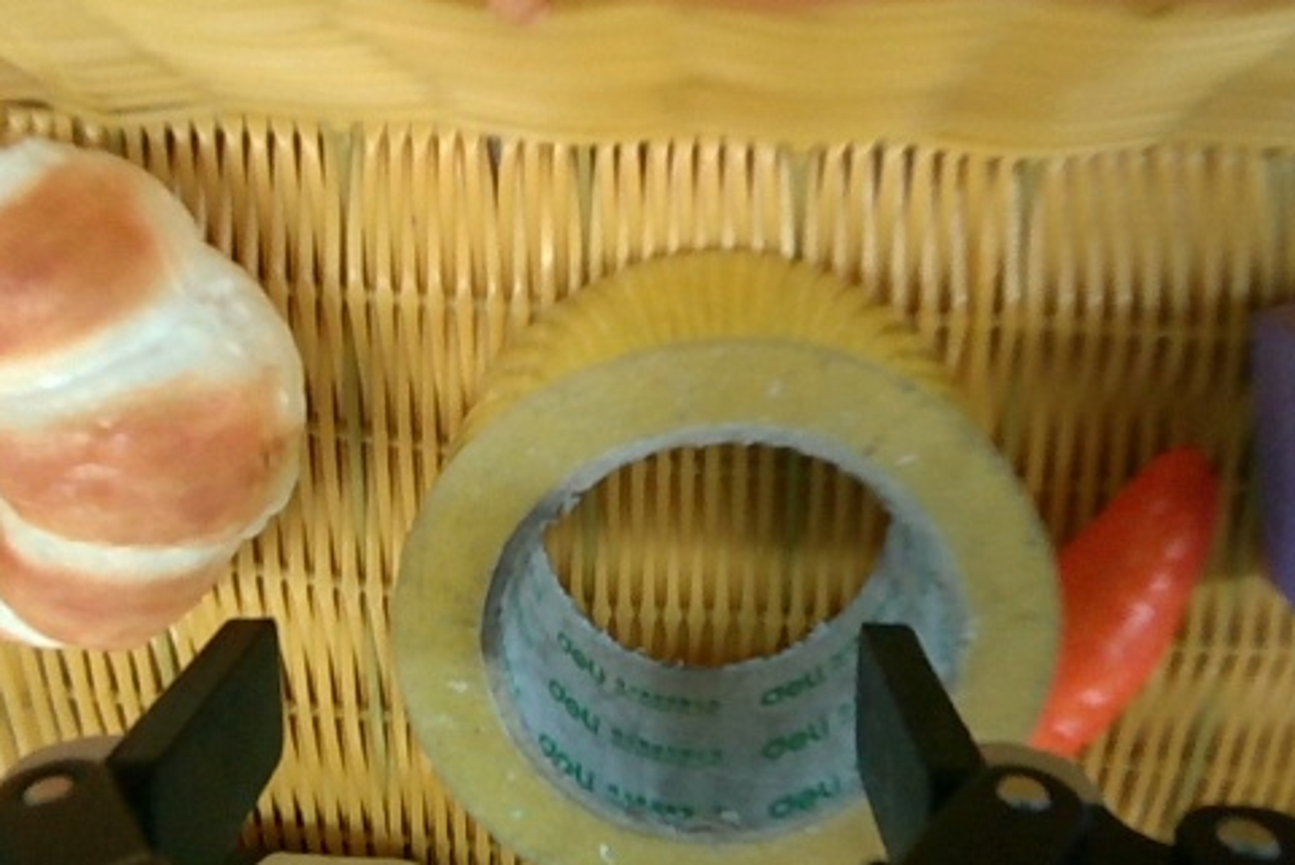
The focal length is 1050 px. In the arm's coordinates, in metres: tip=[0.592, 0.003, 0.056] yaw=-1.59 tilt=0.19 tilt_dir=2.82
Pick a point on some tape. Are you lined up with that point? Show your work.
Tape: pixel (733, 394)
Where the gripper would land: (599, 512)
Offset right in the image ≈ 0.026 m
Offset up in the image ≈ 0.047 m
Image right, in the arm's axes = (cos(yaw), sin(yaw)) = (cos(-1.59), sin(-1.59)) = (-0.019, -1.000)
Image up, in the arm's axes = (-sin(yaw), cos(yaw)) = (1.000, -0.019)
Move = offset right · image right + offset up · image up = 0.026 · (-0.019, -1.000) + 0.047 · (1.000, -0.019) = (0.047, -0.027) m
Goal = tip + move = (0.592, 0.003) + (0.047, -0.027) = (0.639, -0.024) m
Distance to move = √(0.047² + (-0.027)²) = 0.054 m
Lined up (within 0.02 m)? 0.054 ≥ 0.02, so no
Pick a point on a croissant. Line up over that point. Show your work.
Croissant: pixel (103, 378)
Where the gripper would land: (599, 512)
Offset right in the image ≈ -0.074 m
Offset up in the image ≈ 0.049 m
Image right, in the arm's axes = (cos(yaw), sin(yaw)) = (cos(-1.59), sin(-1.59)) = (-0.019, -1.000)
Image up, in the arm's axes = (-sin(yaw), cos(yaw)) = (1.000, -0.019)
Move = offset right · image right + offset up · image up = -0.074 · (-0.019, -1.000) + 0.049 · (1.000, -0.019) = (0.050, 0.073) m
Goal = tip + move = (0.592, 0.003) + (0.050, 0.073) = (0.642, 0.076) m
Distance to move = √(0.050² + 0.073²) = 0.088 m
Already lined up (within 0.02 m)? 0.088 ≥ 0.02, so no
